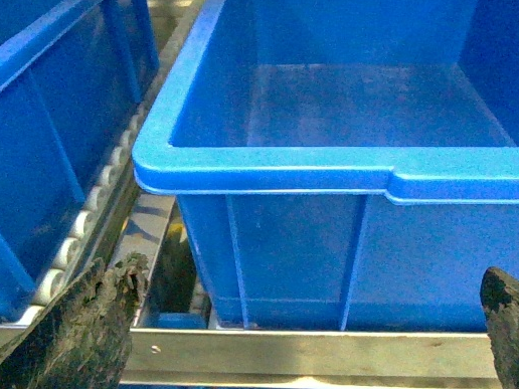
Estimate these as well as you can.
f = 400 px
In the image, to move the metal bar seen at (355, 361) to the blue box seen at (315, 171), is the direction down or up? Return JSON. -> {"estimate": "up"}
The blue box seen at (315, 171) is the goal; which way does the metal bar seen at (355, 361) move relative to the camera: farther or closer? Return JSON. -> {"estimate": "closer"}
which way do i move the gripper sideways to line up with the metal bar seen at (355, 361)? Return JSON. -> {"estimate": "right"}
